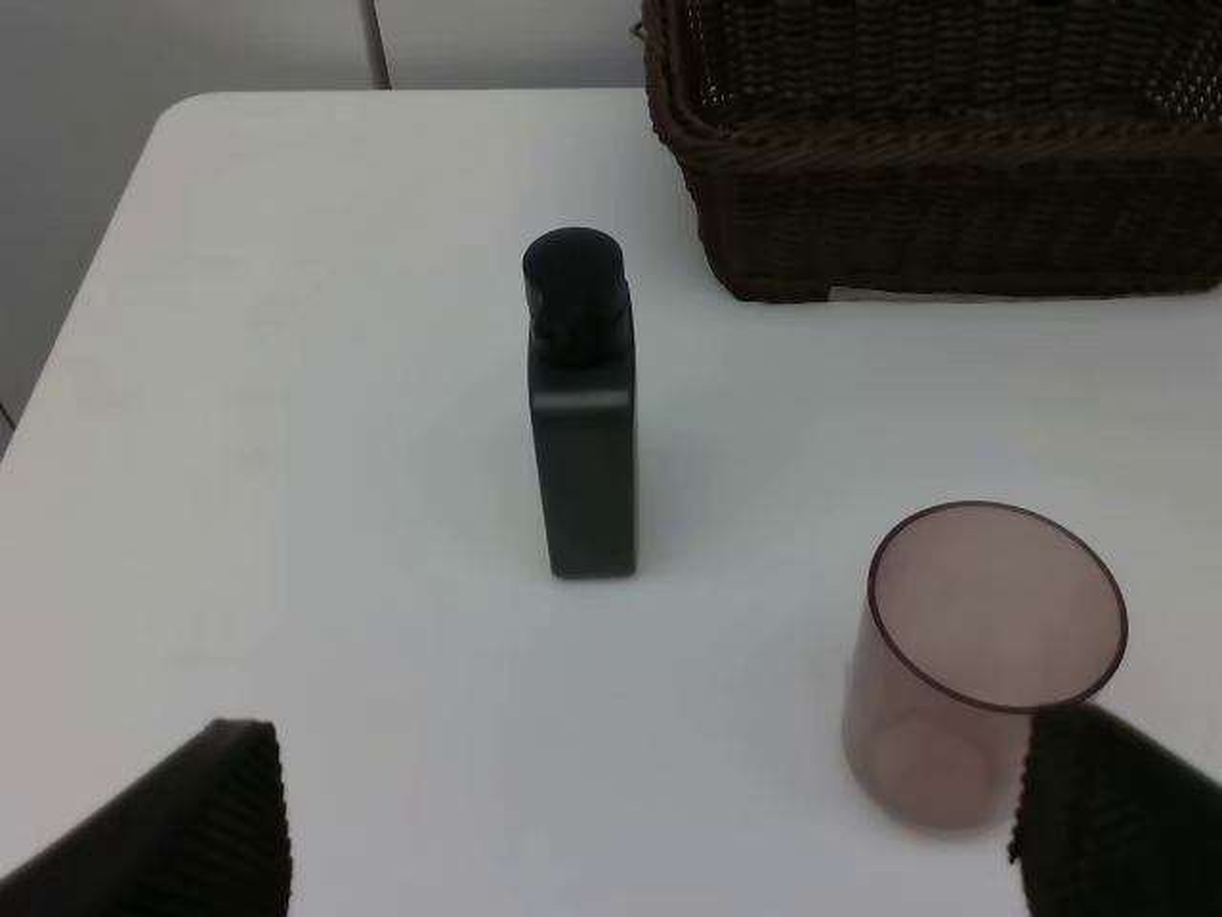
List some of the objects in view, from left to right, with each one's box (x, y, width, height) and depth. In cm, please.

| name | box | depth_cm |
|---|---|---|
| black bottle | [523, 229, 113, 350] | 35.3 |
| dark brown wicker basket | [643, 0, 579, 302] | 44.1 |
| pink translucent cup | [842, 502, 286, 327] | 35.5 |

